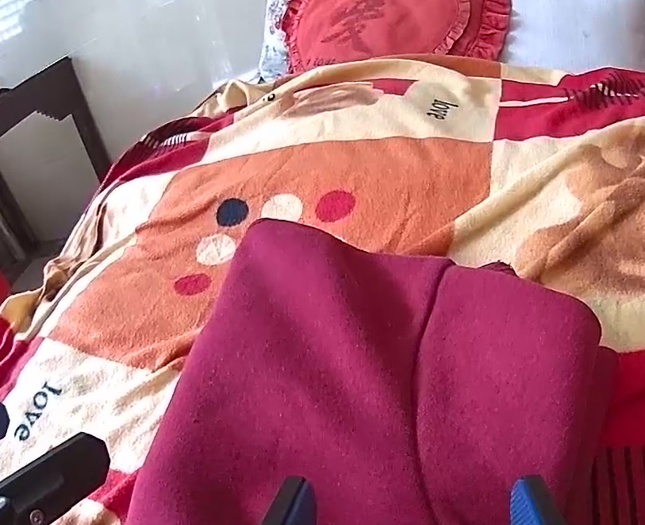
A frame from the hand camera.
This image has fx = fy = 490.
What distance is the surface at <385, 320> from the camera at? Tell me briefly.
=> The surface at <385, 320> has a depth from the camera of 230 millimetres.
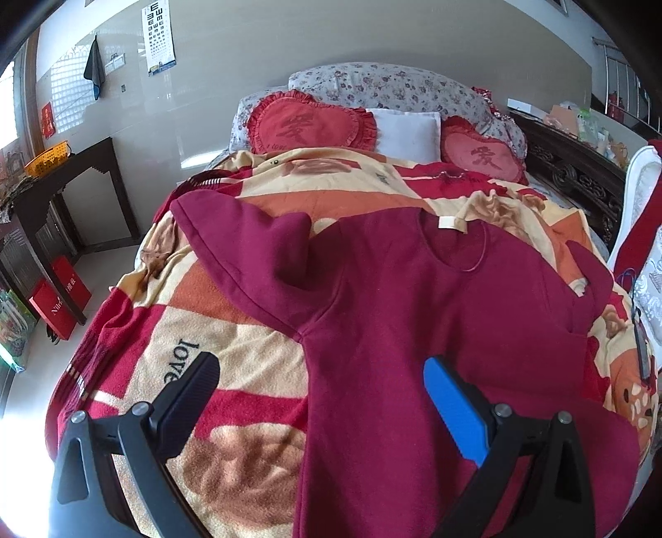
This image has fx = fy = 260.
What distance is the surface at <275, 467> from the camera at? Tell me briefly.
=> The surface at <275, 467> has a depth from the camera of 165 millimetres.
